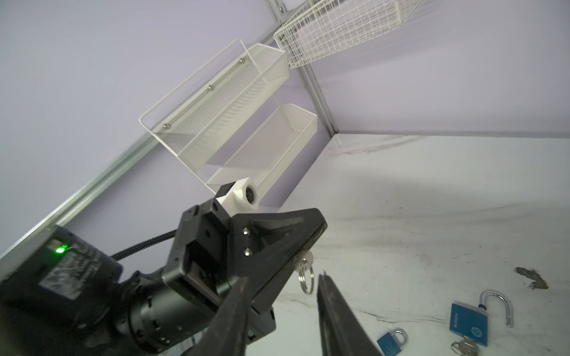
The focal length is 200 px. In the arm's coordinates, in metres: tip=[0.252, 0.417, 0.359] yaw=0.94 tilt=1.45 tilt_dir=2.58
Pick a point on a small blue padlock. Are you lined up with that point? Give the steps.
Small blue padlock: at (386, 343)
Where the gripper would land if it went straight down: below the picture
Gap right in the picture ≈ -0.009 m
Gap up in the picture ≈ 0.063 m
Picture right, in the arm's axes = (cos(yaw), sin(yaw)) = (cos(0.94), sin(0.94)) = (0.590, 0.808)
Picture up, in the arm's axes = (-sin(yaw), cos(yaw)) = (-0.808, 0.590)
Move = gap right × picture right + gap up × picture up = -0.009 × (0.590, 0.808) + 0.063 × (-0.808, 0.590) = (-0.056, 0.030) m
Target = tip + move = (0.252, 0.417) + (-0.056, 0.030) = (0.196, 0.447) m
Distance to move = √((-0.056)² + 0.030²) = 0.064 m
Lined up (within 0.02 m)? 0.064 ≥ 0.02, so no
